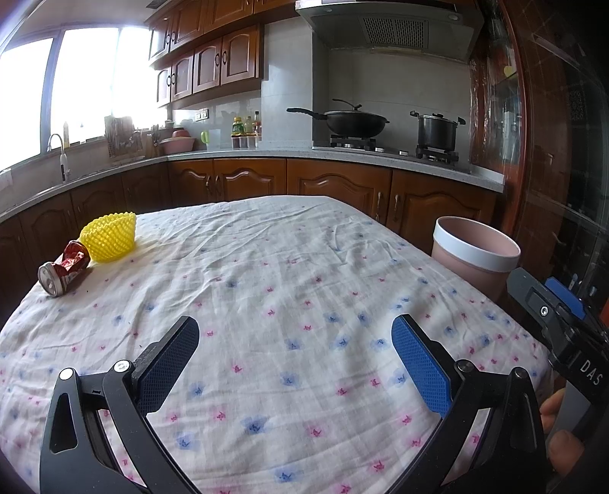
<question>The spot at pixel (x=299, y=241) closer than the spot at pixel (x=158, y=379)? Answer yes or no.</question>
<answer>No.</answer>
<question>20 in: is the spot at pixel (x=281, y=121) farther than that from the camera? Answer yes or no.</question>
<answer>Yes.</answer>
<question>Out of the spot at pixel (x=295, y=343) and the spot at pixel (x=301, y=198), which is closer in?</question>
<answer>The spot at pixel (x=295, y=343).</answer>
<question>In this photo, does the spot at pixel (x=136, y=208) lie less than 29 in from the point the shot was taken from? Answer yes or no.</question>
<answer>No.</answer>
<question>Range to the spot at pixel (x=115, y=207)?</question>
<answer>42.7 in.</answer>
